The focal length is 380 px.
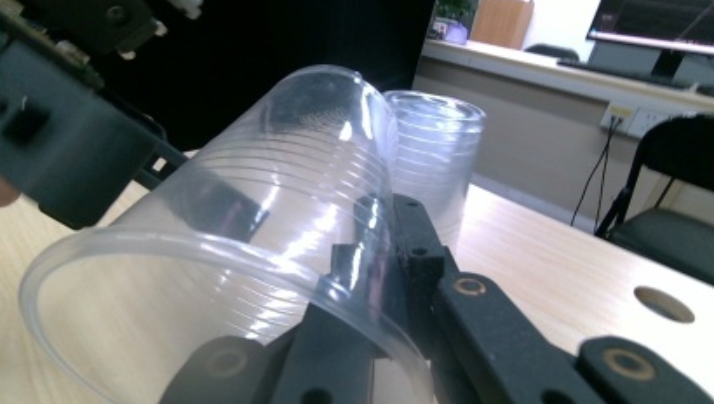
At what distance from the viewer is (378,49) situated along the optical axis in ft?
4.163

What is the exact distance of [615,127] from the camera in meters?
1.278

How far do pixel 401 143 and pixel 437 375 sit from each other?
0.365ft

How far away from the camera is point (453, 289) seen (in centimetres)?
7.0

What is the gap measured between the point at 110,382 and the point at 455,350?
0.088 m

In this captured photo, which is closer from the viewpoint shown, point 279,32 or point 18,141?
point 18,141

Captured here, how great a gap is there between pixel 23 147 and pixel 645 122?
154.3 centimetres

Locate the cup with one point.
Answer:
(246, 246)

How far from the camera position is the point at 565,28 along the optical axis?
2606 mm

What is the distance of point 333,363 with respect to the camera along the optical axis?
53 millimetres

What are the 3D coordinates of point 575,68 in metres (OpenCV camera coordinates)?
(0.794, -0.485, 1.375)

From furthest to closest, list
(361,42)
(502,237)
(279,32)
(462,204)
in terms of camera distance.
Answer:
1. (361,42)
2. (279,32)
3. (502,237)
4. (462,204)

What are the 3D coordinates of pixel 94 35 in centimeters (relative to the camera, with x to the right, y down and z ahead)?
(-10.6, -6.8, 15.1)

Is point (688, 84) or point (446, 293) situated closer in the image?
point (446, 293)

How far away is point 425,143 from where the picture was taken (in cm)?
16.4

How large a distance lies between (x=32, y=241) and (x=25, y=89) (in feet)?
1.096

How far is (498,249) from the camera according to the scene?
418 mm

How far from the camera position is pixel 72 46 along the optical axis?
0.486 feet
